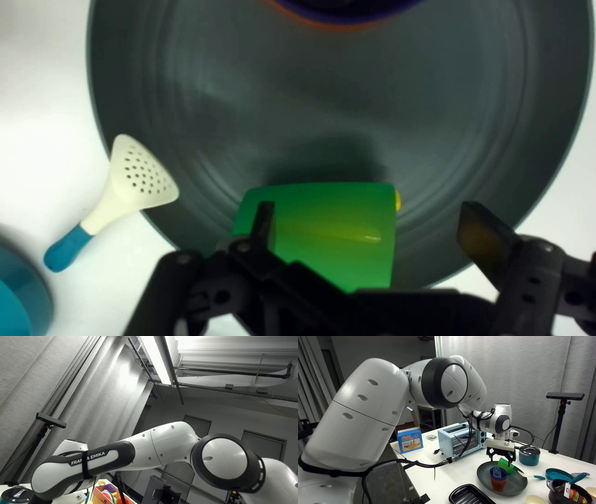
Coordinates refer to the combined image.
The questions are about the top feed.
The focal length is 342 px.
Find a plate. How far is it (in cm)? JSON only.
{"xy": [302, 94], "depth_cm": 20.6}
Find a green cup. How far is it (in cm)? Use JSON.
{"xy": [320, 223], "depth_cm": 17.1}
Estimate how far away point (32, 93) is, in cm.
20.9
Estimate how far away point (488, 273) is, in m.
0.13
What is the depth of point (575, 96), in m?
0.17
